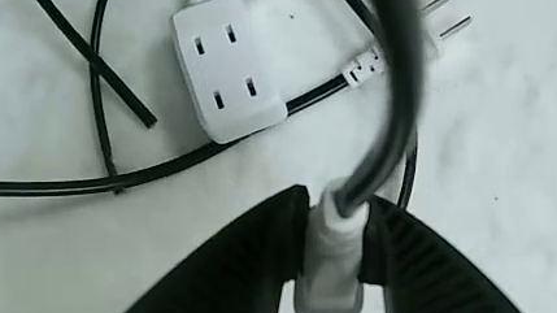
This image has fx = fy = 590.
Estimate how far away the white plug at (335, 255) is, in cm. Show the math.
True size: about 1.3 cm
Opposite edges: (304, 251), (362, 260)
Size in pixels = sqrt((362 - 304)^2 + (260 - 251)^2) = 59 px
Depth = focal length * true size / size in pixels = 590 * 1.3 / 59 = 13.0 cm
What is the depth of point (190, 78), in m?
0.209
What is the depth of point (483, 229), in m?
0.213
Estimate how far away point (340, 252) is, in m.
0.124
